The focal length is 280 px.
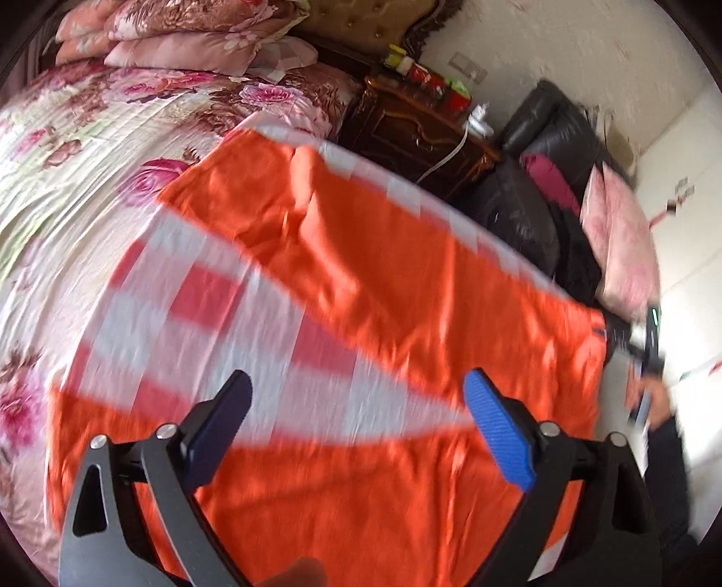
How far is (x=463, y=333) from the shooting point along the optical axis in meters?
0.305

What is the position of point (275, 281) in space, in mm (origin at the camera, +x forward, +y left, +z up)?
(237, 74, 13)

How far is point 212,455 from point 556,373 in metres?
0.472

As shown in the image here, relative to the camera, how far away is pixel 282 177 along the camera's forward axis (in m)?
0.297

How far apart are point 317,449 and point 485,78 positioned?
4.871 feet

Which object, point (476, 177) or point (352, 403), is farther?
point (476, 177)

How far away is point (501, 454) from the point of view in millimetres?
74

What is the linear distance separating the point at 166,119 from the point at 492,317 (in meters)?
0.750

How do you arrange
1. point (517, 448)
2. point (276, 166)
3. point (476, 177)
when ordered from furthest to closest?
point (476, 177) > point (276, 166) > point (517, 448)

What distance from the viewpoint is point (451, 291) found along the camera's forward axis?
325 millimetres

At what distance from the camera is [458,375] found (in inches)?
10.79

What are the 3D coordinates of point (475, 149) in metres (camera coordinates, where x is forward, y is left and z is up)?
(0.856, -0.426, 0.542)

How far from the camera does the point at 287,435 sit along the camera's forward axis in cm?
18.3

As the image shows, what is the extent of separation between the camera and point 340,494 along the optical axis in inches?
6.74

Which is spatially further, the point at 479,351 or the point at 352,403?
the point at 479,351

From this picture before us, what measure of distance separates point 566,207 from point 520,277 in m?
0.694

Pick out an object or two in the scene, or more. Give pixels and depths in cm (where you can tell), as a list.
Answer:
- floral bed (67, 148)
- pink-and-white checked cloth (217, 293): 20.9 cm
- dark wooden nightstand (416, 121): 80.7 cm

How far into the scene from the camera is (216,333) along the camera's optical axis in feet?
0.639
